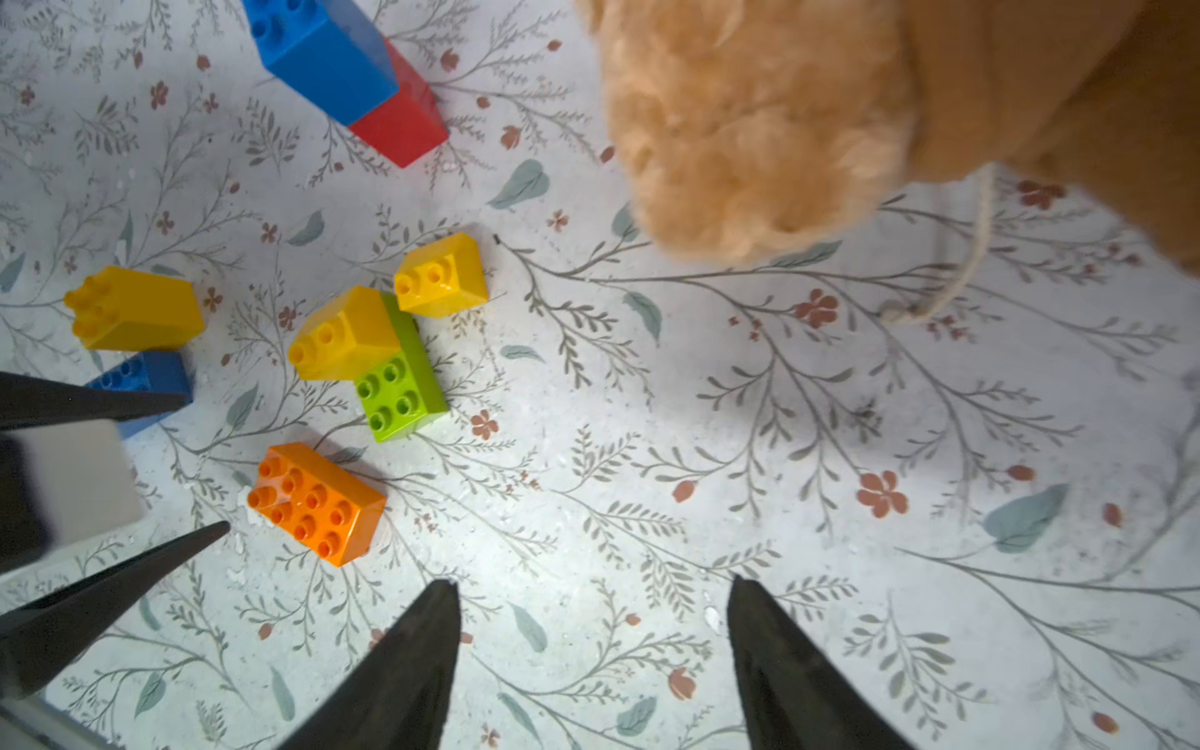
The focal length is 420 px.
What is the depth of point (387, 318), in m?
0.203
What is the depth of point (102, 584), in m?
0.162
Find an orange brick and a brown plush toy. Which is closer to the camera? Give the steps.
Orange brick: at (317, 504), depth ~ 20.7 cm
Brown plush toy: at (779, 117), depth ~ 10.3 cm
Depths: 10.3 < 20.7
Answer: brown plush toy
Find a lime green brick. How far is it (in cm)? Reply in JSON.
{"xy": [398, 389], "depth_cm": 20.2}
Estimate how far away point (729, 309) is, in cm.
18.9
